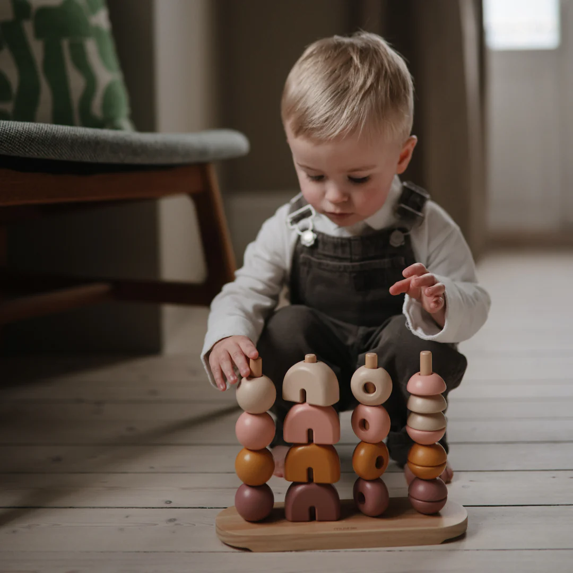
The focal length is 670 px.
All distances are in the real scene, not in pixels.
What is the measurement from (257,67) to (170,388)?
4.75ft

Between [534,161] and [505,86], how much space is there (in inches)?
15.7

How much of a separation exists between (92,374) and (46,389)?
109mm

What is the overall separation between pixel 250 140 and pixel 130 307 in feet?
3.53

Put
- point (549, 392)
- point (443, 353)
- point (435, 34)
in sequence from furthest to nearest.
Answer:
point (435, 34)
point (549, 392)
point (443, 353)

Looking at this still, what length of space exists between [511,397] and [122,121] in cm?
79

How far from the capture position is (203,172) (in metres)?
1.11

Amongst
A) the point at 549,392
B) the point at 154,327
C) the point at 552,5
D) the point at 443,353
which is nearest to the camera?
the point at 443,353

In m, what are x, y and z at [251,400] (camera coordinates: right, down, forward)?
(-0.03, 0.10, 0.61)

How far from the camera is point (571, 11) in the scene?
3.18 meters

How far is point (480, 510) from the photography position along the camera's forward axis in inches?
27.2

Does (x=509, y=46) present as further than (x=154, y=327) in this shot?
Yes

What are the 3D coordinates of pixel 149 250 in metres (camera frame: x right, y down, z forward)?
(-0.28, -0.07, 1.38)

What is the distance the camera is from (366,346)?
0.80 m

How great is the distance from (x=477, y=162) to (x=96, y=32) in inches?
66.8

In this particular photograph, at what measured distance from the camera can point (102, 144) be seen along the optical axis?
0.82m

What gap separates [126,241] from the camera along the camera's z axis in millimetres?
1375

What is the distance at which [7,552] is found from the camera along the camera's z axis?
621 mm

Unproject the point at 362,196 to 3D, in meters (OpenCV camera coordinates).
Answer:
(0.08, -0.10, 0.71)

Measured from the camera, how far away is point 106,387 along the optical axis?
3.73 feet

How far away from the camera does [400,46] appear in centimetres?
228

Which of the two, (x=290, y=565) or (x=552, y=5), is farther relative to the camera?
(x=552, y=5)

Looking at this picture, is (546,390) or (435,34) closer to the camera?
(546,390)
